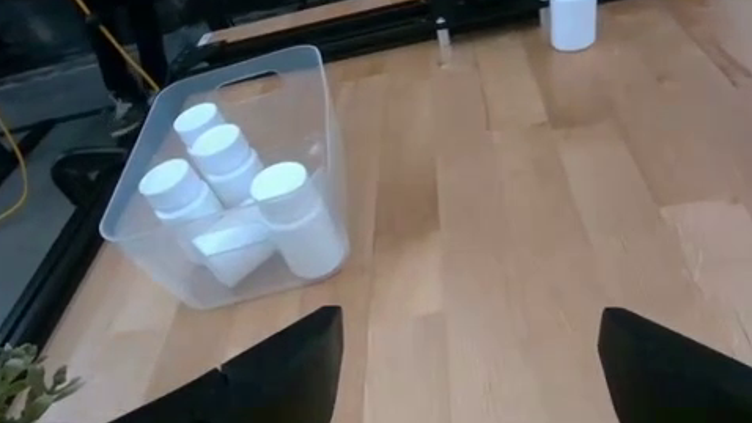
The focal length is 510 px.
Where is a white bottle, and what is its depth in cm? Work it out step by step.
Pixel: (578, 35)
Opposite edges: (549, 4), (597, 4)
Size in pixels = 597 - 549 = 48 px
True size ≈ 4.0 cm
Depth = focal length * true size / size in pixels = 510 * 4.0 / 48 = 42.5 cm
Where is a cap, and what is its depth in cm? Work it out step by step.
Pixel: (172, 184)
Opposite edges: (149, 204), (191, 168)
Size in pixels = sqrt((191 - 149)^2 + (204 - 168)^2) = 55 px
True size ≈ 3.6 cm
Depth = focal length * true size / size in pixels = 510 * 3.6 / 55 = 33.4 cm
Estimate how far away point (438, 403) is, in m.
0.263
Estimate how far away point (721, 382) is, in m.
0.070
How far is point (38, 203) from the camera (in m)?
2.150
